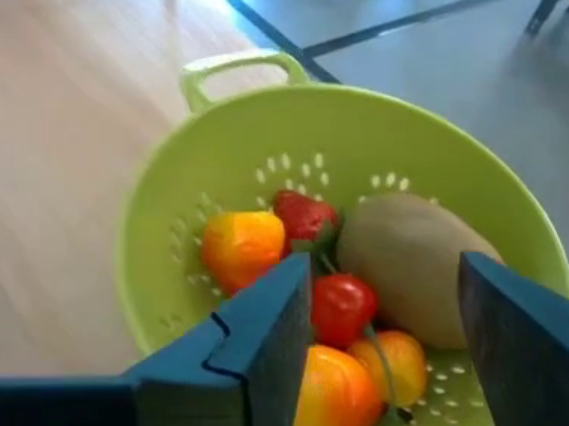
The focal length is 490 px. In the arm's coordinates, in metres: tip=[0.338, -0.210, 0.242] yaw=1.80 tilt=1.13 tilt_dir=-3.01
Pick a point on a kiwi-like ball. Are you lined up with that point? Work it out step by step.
Kiwi-like ball: at (421, 266)
Where the gripper would land if it went straight down: (341, 384)
Offset right in the image: about 0.024 m
Offset up in the image: about 0.037 m
Image right, in the arm's axes = (cos(yaw), sin(yaw)) = (cos(1.80), sin(1.80)) = (-0.227, 0.974)
Image up, in the arm's axes = (-sin(yaw), cos(yaw)) = (-0.974, -0.227)
Move = offset right * image right + offset up * image up = 0.024 * (-0.227, 0.974) + 0.037 * (-0.974, -0.227) = (-0.041, 0.015) m
Target = tip + move = (0.338, -0.210) + (-0.041, 0.015) = (0.297, -0.195) m
Distance to move = sqrt((-0.041)^2 + 0.015^2) = 0.044 m
Lined up (within 0.02 m)? 0.044 >= 0.02, so no
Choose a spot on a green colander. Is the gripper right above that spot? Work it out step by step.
Green colander: at (517, 230)
Where the gripper would land if it went straight down: (341, 384)
Offset right in the image: about 0.068 m
Offset up in the image: about 0.062 m
Image right, in the arm's axes = (cos(yaw), sin(yaw)) = (cos(1.80), sin(1.80)) = (-0.227, 0.974)
Image up, in the arm's axes = (-sin(yaw), cos(yaw)) = (-0.974, -0.227)
Move = offset right * image right + offset up * image up = 0.068 * (-0.227, 0.974) + 0.062 * (-0.974, -0.227) = (-0.076, 0.052) m
Target = tip + move = (0.338, -0.210) + (-0.076, 0.052) = (0.262, -0.158) m
Distance to move = sqrt((-0.076)^2 + 0.052^2) = 0.092 m
Lined up (within 0.02 m)? 0.092 >= 0.02, so no
